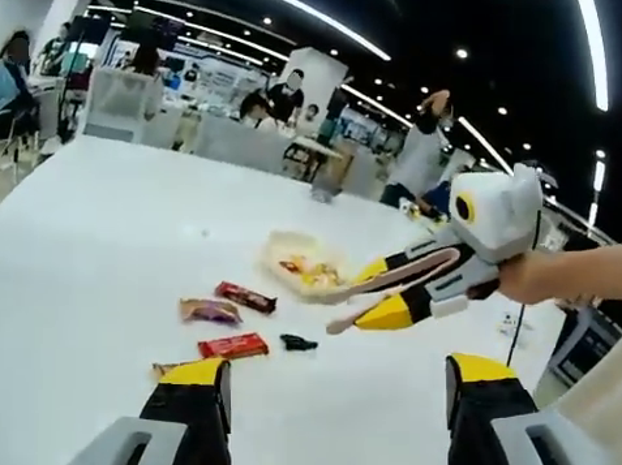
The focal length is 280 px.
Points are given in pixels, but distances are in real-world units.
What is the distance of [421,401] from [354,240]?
21.99 inches

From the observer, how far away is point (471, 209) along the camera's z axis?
200 millimetres

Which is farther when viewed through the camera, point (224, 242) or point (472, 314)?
point (472, 314)

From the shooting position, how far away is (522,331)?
656 mm

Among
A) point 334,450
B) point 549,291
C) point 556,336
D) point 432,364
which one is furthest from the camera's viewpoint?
point 556,336

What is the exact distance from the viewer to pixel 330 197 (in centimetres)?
107.9

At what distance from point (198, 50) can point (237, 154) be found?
18.075ft

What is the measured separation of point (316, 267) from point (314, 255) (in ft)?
0.248

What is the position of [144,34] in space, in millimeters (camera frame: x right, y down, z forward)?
(-1582, -1796, 1698)

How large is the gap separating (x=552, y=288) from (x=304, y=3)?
410.5 cm

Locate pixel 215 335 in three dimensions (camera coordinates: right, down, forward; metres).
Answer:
(-0.125, 0.132, 0.326)

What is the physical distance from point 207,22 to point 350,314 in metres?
6.489

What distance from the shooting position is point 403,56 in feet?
12.322

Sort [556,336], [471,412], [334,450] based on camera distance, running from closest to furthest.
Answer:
[471,412]
[334,450]
[556,336]

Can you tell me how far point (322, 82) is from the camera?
5059 mm

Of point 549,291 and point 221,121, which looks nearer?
point 549,291

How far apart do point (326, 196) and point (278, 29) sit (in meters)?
4.925

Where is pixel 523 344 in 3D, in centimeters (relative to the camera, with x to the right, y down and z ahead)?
(61.9, 33.6, 58.8)

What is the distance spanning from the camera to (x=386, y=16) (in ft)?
9.247

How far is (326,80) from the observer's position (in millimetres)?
5046

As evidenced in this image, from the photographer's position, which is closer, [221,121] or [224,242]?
[224,242]

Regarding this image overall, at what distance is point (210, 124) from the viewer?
107.6 cm

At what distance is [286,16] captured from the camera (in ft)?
12.707
